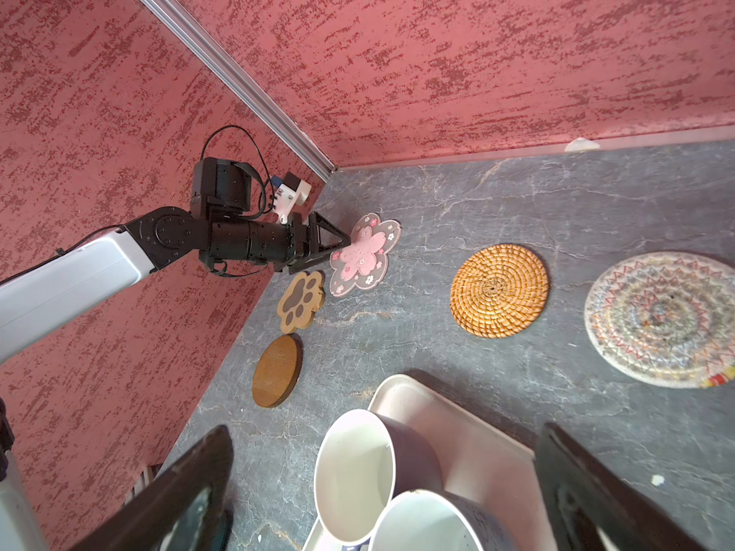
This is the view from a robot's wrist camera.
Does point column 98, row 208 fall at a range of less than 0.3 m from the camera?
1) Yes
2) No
2) No
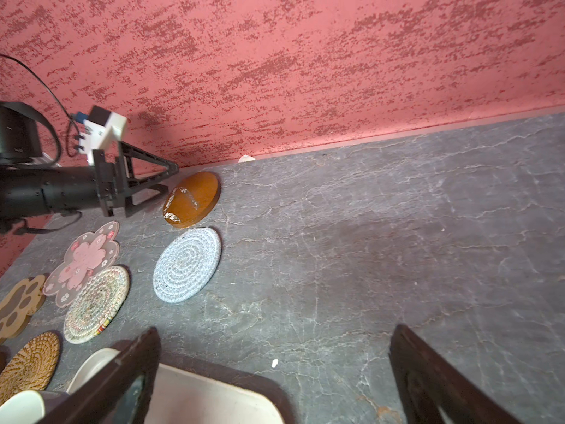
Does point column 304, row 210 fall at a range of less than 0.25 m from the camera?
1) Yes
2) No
2) No
